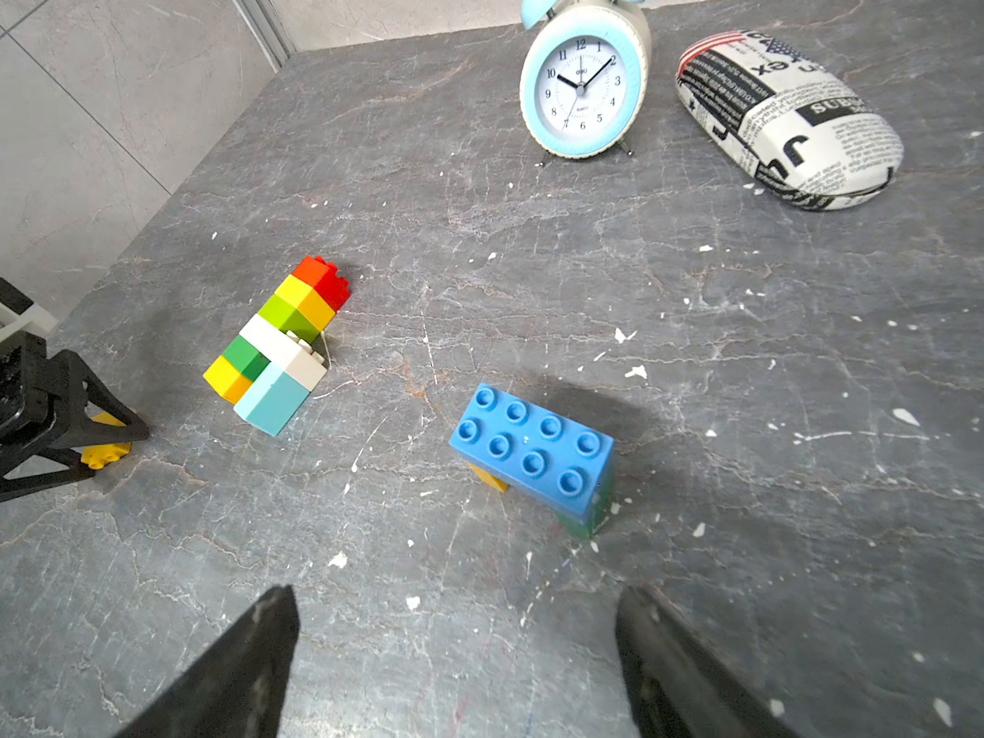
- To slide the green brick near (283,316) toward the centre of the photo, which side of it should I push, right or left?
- Left
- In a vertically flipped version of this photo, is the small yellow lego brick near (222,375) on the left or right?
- Left
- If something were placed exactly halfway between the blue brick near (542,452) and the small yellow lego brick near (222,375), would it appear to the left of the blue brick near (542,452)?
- Yes
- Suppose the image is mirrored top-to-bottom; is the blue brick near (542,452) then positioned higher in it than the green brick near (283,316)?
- Yes
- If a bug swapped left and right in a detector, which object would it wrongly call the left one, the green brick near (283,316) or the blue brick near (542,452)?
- The blue brick
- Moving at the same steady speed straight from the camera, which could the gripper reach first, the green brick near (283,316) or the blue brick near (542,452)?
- The blue brick
